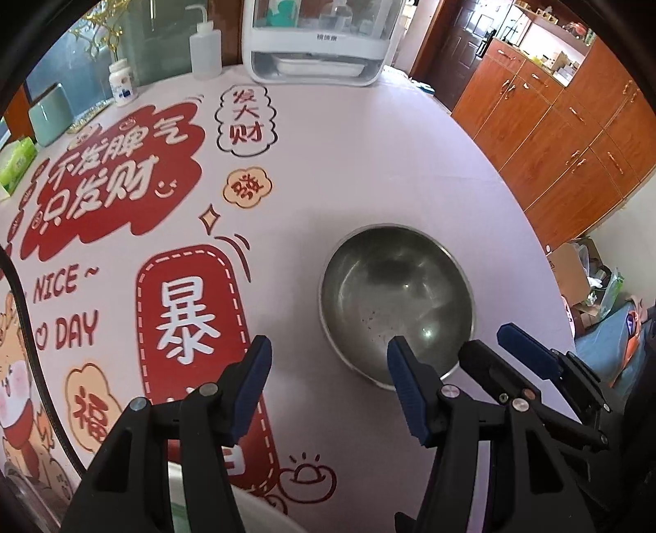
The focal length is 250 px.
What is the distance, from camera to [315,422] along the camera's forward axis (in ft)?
0.528

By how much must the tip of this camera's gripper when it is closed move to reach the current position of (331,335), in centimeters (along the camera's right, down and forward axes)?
(0.3, -0.4, 0.1)

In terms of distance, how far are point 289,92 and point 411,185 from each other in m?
0.259

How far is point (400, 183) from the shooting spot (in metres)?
0.274

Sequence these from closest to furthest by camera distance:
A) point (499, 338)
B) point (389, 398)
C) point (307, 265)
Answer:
1. point (499, 338)
2. point (389, 398)
3. point (307, 265)

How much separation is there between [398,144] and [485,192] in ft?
0.492

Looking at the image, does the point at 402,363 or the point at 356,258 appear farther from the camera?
the point at 356,258

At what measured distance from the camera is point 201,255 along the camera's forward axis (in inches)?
7.76

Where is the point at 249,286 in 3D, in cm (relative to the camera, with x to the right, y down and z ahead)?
(-6.1, 0.6, 19.5)

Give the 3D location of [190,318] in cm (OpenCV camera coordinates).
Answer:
(-10.6, 3.1, 17.5)

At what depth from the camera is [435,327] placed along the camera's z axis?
0.162 metres

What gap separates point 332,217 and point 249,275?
0.312 ft

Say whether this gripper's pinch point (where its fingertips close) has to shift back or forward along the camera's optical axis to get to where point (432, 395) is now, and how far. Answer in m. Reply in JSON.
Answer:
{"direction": "back", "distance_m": 0.055}

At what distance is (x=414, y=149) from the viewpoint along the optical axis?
1.026 feet

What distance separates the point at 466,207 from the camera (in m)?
0.283

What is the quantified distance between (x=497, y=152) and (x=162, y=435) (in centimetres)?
201.8

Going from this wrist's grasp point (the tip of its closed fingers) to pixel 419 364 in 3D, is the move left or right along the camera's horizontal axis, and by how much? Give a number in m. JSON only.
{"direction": "right", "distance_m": 0.038}

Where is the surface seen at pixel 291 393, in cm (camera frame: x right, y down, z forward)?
(-2.5, 8.3, 16.7)

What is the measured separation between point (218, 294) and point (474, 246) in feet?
0.896

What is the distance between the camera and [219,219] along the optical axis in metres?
0.214

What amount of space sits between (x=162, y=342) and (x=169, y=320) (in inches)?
0.75

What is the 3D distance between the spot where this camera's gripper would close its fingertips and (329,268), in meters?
0.045

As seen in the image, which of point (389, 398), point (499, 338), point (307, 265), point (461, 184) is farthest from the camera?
point (461, 184)

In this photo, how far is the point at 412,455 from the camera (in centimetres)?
15.8

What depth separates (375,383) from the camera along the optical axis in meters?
0.129

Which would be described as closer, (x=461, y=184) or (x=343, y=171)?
(x=343, y=171)
